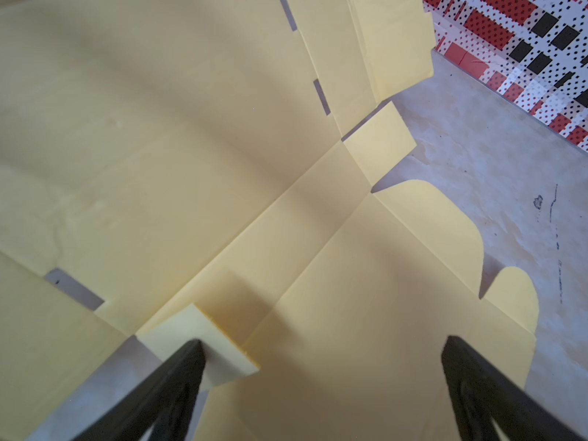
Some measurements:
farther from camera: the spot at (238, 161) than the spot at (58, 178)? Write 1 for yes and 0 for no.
1
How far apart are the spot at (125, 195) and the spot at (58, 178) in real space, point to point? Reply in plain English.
Roughly 1.7 cm.
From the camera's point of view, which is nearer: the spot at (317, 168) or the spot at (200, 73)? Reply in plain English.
The spot at (200, 73), I think.
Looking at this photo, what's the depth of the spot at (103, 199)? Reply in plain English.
Its depth is about 9.4 cm.
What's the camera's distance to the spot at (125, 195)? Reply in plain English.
9.8 cm from the camera.
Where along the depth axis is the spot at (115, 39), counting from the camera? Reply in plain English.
Looks like 8.9 cm.
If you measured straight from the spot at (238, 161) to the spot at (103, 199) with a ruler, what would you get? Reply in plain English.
It comes to 5.3 cm.
